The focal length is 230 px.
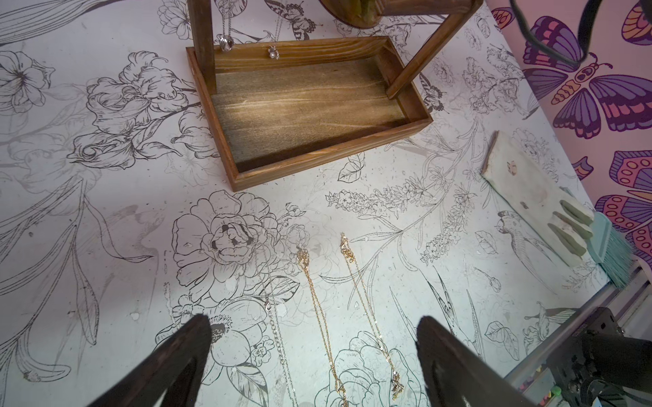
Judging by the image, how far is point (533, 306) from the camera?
35.8 cm

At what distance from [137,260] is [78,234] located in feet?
0.170

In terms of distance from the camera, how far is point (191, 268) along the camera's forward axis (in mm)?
222

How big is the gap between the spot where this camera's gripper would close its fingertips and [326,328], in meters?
0.173

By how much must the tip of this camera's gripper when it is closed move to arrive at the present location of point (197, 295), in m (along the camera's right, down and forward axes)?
(-0.112, 0.035, 0.122)

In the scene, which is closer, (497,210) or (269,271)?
(269,271)

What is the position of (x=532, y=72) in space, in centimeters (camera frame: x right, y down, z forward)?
(56.4, -30.8, 59.1)

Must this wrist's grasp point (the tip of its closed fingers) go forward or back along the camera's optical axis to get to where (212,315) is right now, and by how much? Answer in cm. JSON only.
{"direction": "forward", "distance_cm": 12.1}

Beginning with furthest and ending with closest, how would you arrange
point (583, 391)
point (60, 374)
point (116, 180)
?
point (583, 391) → point (116, 180) → point (60, 374)

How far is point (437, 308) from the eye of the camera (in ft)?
0.985

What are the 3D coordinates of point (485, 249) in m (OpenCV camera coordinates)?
(0.268, 0.074, 0.359)

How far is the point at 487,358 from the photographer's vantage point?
304 millimetres

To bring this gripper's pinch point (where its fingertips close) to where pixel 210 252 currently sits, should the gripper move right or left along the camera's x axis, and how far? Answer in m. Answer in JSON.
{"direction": "left", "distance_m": 0.106}

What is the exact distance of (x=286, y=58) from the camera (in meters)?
0.309

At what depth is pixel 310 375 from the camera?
0.230m

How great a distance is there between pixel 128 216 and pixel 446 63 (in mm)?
583

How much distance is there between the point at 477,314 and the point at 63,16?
0.608 m

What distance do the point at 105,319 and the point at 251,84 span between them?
0.273 meters

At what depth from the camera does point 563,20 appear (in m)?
0.528

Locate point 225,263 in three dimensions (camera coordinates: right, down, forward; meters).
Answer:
(-0.091, 0.061, 0.233)

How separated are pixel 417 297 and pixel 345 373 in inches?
4.96

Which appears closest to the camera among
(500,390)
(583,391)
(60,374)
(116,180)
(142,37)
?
(500,390)

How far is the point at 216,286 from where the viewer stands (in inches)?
8.84

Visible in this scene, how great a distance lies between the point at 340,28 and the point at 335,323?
0.426 m

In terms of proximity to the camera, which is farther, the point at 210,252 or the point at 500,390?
the point at 210,252

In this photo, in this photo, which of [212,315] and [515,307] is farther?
[515,307]

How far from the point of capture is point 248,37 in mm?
320
